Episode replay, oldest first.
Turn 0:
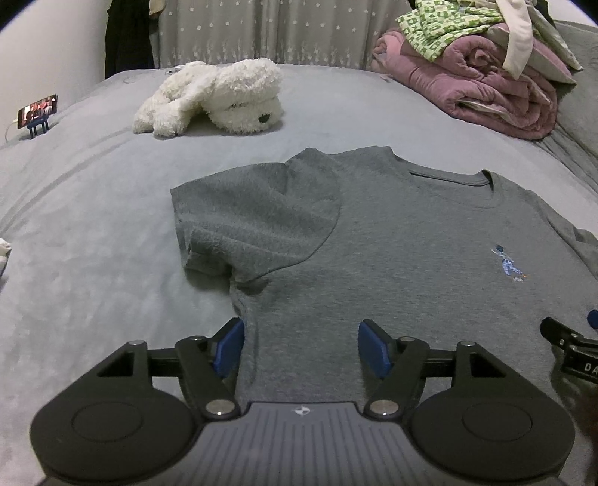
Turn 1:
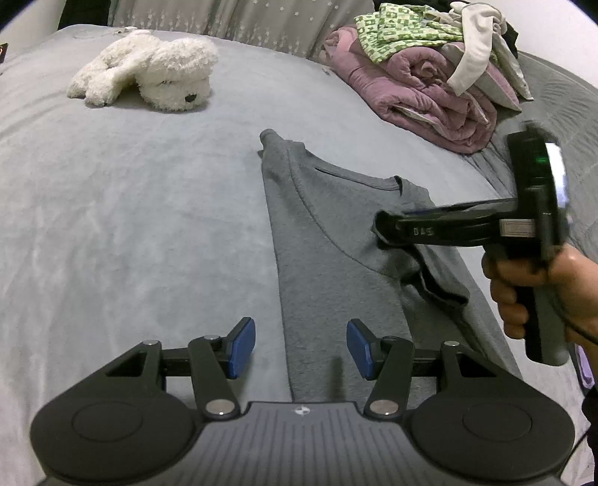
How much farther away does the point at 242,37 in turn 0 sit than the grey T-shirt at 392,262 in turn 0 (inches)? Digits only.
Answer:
56.2
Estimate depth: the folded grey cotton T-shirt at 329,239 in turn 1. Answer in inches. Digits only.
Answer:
10.4
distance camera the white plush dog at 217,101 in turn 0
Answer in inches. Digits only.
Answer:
13.9
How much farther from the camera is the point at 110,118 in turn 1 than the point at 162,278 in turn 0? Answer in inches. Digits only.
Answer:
3.8
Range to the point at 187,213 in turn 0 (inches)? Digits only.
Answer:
9.4
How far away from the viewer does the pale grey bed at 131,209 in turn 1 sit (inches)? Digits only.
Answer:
8.3
